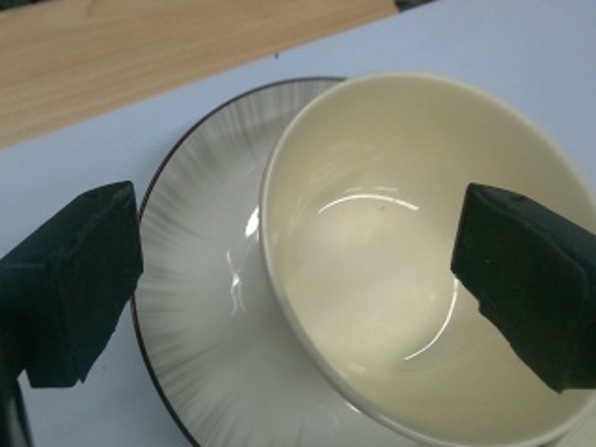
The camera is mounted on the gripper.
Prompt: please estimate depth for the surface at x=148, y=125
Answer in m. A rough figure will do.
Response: 0.19 m

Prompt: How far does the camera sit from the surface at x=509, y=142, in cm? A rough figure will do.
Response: 16 cm

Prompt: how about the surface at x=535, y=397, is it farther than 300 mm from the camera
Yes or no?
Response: no

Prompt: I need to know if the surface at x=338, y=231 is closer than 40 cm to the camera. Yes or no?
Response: yes

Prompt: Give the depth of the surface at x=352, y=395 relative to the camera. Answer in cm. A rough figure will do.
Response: 11 cm

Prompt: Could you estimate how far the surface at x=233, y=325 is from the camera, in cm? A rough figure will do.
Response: 16 cm

